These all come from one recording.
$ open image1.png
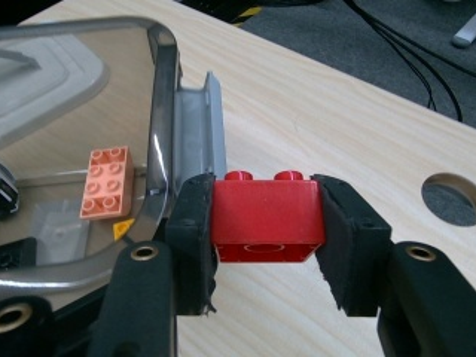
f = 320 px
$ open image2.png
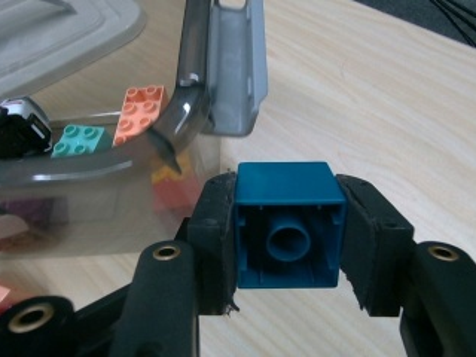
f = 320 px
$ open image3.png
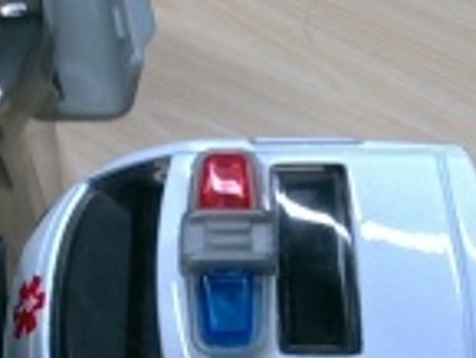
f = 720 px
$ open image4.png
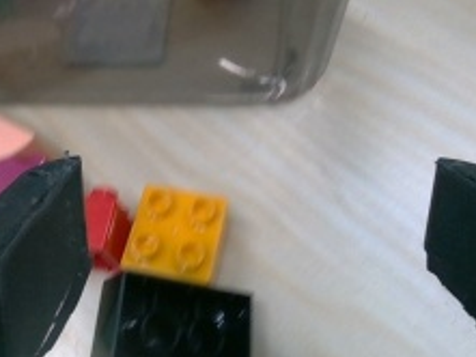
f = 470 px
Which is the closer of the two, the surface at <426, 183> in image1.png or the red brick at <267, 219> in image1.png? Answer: The red brick at <267, 219> in image1.png.
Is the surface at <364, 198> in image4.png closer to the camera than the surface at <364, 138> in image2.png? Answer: Yes.
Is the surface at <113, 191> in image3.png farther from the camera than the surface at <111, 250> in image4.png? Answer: No.
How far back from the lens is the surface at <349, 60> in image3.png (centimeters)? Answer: About 30.9 cm.
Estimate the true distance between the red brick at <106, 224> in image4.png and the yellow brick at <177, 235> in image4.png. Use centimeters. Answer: About 2.5 cm.
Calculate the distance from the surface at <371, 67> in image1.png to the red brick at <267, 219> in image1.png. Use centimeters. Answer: About 139.1 cm.
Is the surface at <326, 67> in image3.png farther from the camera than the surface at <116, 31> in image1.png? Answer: Yes.
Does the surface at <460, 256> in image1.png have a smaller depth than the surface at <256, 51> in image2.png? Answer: No.
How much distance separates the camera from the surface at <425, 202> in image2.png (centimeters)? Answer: About 21.3 cm.
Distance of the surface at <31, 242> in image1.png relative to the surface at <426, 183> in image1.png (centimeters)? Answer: About 32.3 cm.
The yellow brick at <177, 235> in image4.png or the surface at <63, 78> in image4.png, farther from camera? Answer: The surface at <63, 78> in image4.png.
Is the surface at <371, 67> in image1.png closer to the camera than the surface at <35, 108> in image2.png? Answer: No.
